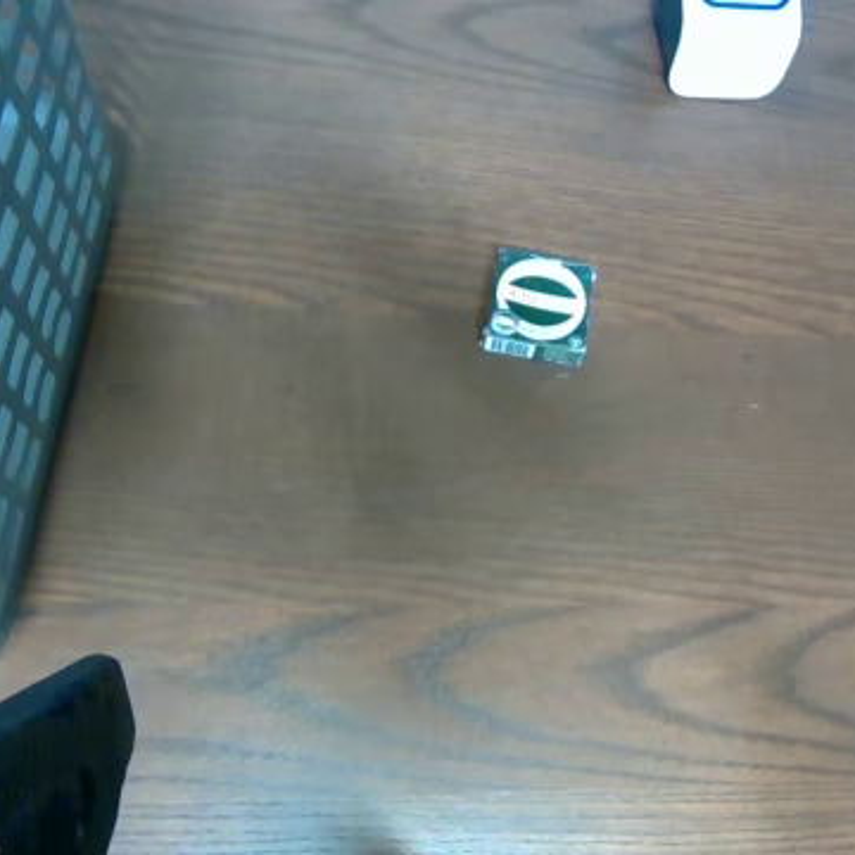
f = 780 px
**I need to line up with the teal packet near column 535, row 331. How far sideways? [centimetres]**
Right by 2.4 centimetres

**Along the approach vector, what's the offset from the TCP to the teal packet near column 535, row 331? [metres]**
About 0.382 metres

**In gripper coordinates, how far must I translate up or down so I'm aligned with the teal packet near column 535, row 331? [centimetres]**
Down by 8.4 centimetres

